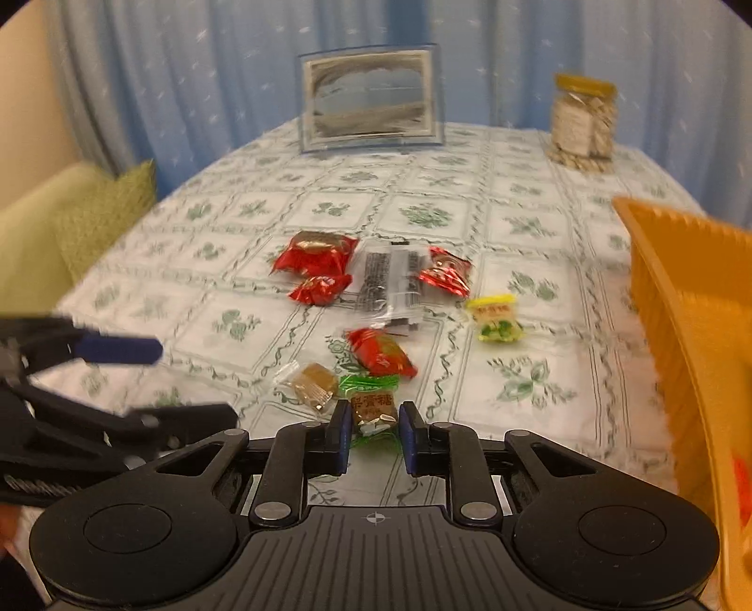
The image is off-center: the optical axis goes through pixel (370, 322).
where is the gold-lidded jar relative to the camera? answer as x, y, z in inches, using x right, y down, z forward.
11.1, -11.4, 13.7

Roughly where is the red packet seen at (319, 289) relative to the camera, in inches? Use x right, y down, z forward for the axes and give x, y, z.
-1.5, -1.0, 9.4

